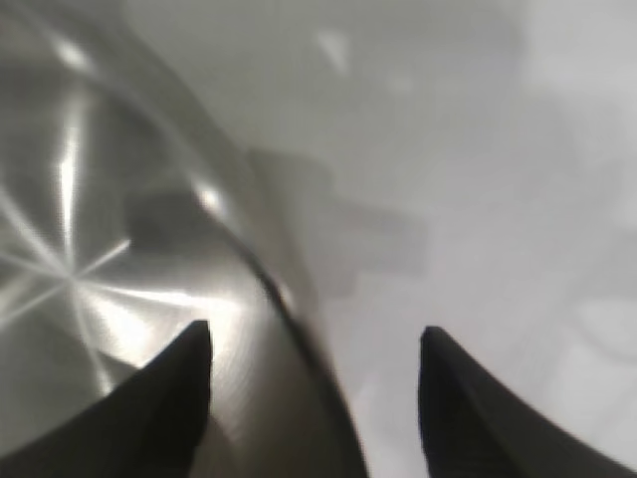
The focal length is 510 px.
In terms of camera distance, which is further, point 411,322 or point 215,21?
point 411,322

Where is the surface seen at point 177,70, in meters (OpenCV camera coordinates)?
(-0.055, -0.060, 0.195)

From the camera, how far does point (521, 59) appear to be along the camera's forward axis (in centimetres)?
17.4

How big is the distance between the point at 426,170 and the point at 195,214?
0.314 ft

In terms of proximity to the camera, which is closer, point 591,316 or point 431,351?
point 431,351

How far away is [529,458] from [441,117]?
0.13m

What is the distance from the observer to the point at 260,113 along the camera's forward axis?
195mm

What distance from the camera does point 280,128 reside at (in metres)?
0.20

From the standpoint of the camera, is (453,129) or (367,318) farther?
(367,318)

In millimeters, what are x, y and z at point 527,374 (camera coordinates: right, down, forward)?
(84, 60, 211)

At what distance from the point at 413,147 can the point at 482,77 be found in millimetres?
33

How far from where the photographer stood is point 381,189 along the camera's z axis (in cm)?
19.6

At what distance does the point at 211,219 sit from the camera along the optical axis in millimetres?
213

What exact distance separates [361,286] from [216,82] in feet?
0.32

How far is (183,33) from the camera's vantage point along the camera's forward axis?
191 millimetres

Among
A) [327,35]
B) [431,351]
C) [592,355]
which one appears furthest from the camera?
[592,355]

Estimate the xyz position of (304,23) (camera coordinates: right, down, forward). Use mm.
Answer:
(-6, -73, 182)

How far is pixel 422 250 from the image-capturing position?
0.660 feet

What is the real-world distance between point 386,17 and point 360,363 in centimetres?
14.0

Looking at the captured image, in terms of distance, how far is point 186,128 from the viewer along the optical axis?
203 millimetres

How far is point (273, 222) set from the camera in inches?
8.22

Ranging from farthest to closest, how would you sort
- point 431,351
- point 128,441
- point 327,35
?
point 327,35, point 431,351, point 128,441
